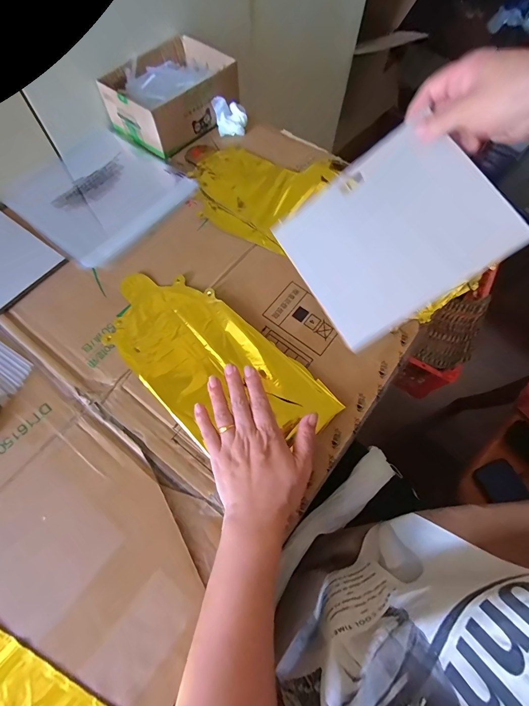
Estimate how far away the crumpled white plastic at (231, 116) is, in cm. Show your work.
Endpoints: (222, 97), (222, 136)
Physical span ≈ 6.5 cm
Span in pixels = 136 − 97 = 39 px
Focal length ≈ 320 px
Depth = focal length × physical span ÷ span in pixels = 320 × 6.5 ÷ 39 = 53.3 cm
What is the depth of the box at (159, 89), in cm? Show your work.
Endpoints: (114, 129), (234, 58)
Physical span ≈ 22.5 cm
Span in pixels = √((234 − 114)² + (129 − 58)²) = 139 px
Depth = focal length × physical span ÷ span in pixels = 320 × 22.5 ÷ 139 = 51.8 cm
